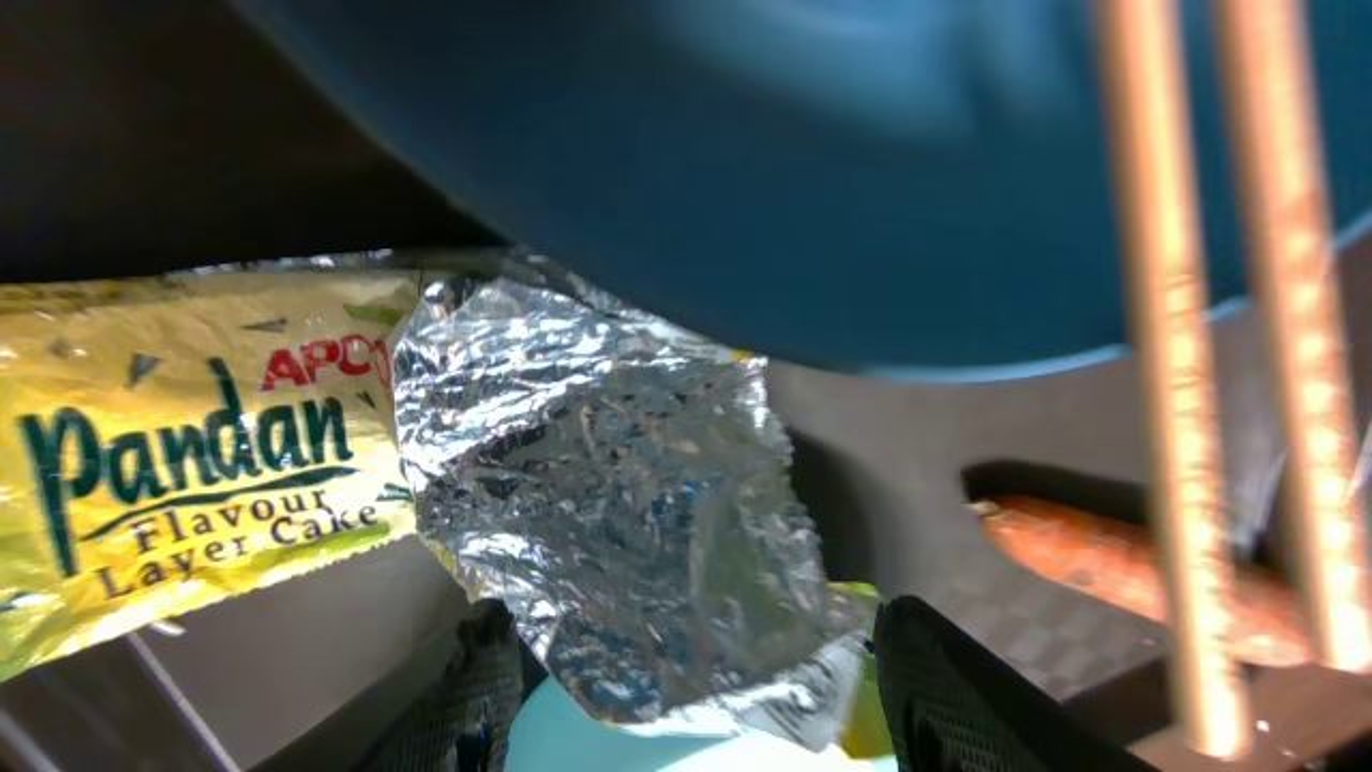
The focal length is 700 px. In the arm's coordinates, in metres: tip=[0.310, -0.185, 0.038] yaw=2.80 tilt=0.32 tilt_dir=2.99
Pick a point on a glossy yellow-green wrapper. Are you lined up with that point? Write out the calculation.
Glossy yellow-green wrapper: pixel (202, 479)
Spot straight below the gripper: (648, 551)
Error right in the image ≈ -0.065 m
Error up in the image ≈ 0.013 m
Image right, in the arm's axes = (cos(yaw), sin(yaw)) = (cos(2.80), sin(2.80)) = (-0.942, 0.335)
Image up, in the arm's axes = (-sin(yaw), cos(yaw)) = (-0.335, -0.942)
Move = error right * image right + error up * image up = -0.065 * (-0.942, 0.335) + 0.013 * (-0.335, -0.942) = (0.057, -0.034) m
Goal = tip + move = (0.310, -0.185) + (0.057, -0.034) = (0.367, -0.219) m
Length of the move = sqrt(0.057^2 + (-0.034)^2) = 0.066 m
Lined up (within 0.02 m)? 0.066 >= 0.02, so no
